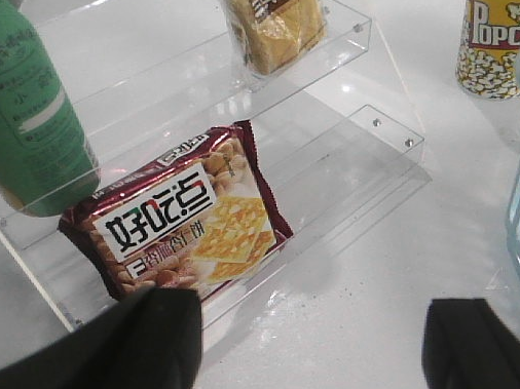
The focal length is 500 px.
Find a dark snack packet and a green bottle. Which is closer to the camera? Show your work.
Dark snack packet: pixel (191, 221), depth: about 36.0 cm
Green bottle: pixel (43, 164), depth: about 31.9 cm
Compare the depths: 31.9 < 36.0
Closer to the camera: green bottle
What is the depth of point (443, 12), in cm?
71.4
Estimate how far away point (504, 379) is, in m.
0.084
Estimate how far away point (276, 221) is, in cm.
42.7
